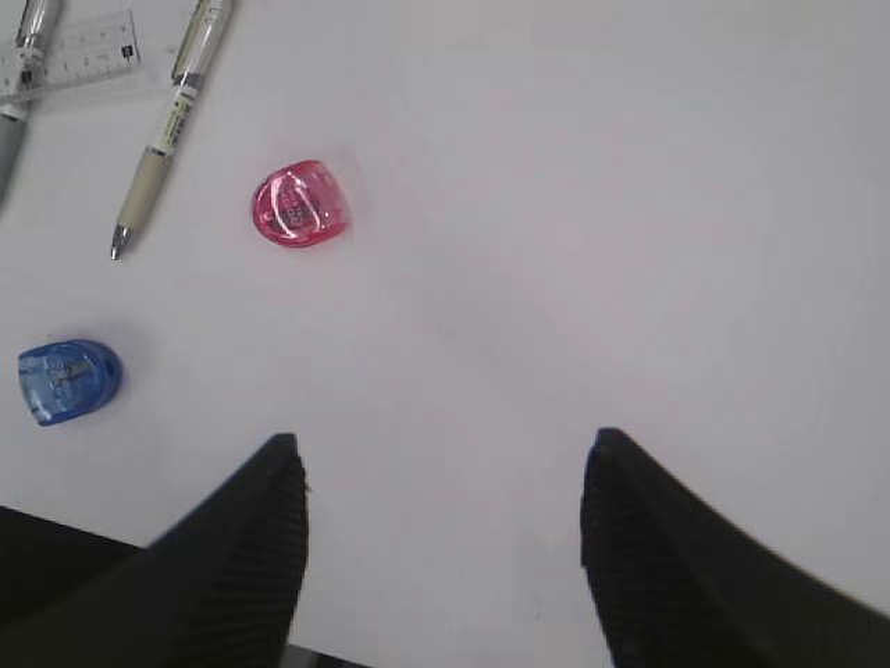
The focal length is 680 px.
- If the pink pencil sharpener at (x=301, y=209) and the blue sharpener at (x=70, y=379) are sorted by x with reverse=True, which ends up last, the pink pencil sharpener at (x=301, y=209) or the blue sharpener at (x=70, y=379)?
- the blue sharpener
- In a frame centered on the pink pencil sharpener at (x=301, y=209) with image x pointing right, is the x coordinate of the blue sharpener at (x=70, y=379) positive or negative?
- negative
